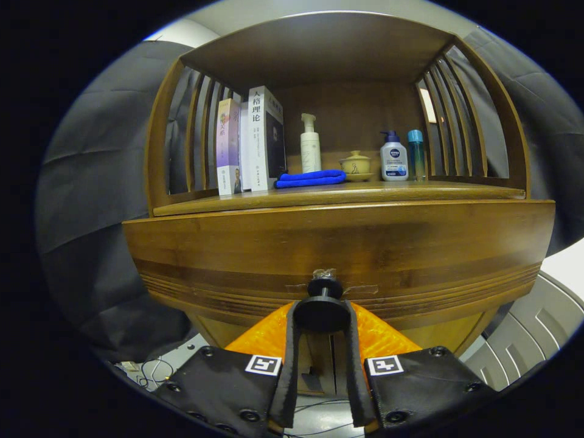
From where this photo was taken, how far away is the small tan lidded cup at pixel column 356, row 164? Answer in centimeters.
41.7 centimeters
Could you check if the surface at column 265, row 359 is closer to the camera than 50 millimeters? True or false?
false
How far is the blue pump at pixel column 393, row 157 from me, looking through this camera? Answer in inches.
15.4 inches
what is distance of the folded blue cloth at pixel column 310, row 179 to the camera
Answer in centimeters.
38.2 centimeters
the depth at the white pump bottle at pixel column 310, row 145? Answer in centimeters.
42.3 centimeters
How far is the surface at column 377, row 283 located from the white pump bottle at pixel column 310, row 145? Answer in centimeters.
37.5 centimeters
